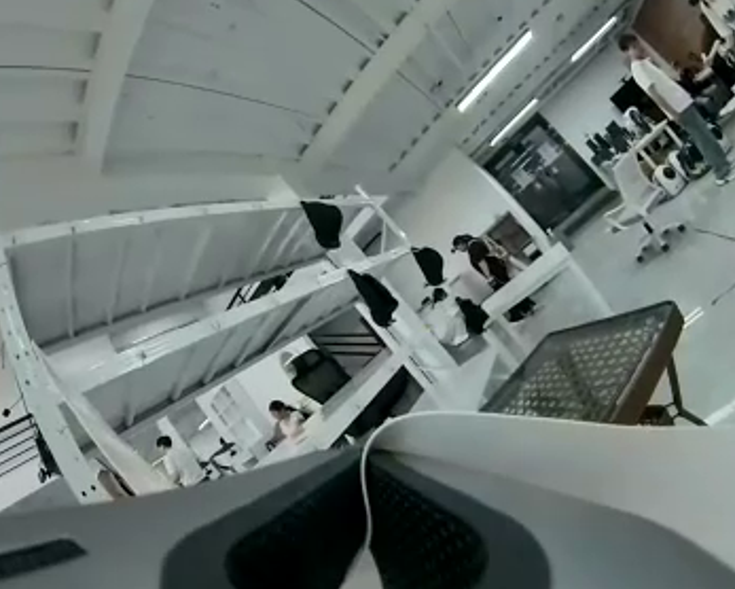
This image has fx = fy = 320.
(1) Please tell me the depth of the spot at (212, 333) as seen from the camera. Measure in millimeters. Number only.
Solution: 770
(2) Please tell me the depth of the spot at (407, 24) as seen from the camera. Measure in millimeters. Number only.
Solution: 1819
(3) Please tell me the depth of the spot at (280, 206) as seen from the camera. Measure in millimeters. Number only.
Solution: 1254
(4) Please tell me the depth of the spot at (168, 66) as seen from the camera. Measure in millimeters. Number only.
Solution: 1214
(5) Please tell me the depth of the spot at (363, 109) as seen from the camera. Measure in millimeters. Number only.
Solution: 2165
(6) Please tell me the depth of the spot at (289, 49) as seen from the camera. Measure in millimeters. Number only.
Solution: 1576
